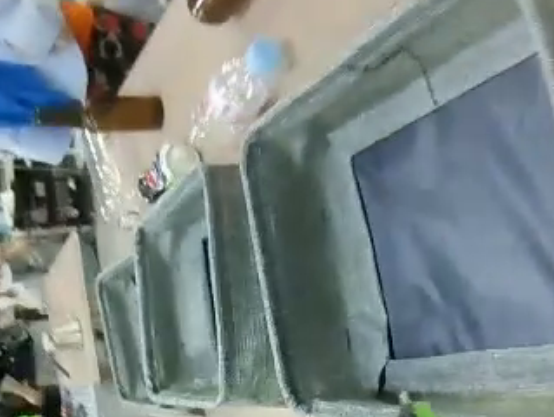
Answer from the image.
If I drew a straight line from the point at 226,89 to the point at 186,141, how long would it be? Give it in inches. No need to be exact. 10 inches
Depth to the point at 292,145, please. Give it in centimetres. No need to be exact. 50 centimetres
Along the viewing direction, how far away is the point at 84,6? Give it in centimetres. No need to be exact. 139 centimetres
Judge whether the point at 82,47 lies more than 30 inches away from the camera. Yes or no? yes
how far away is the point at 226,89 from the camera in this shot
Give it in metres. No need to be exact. 0.61 metres
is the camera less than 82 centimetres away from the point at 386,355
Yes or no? yes
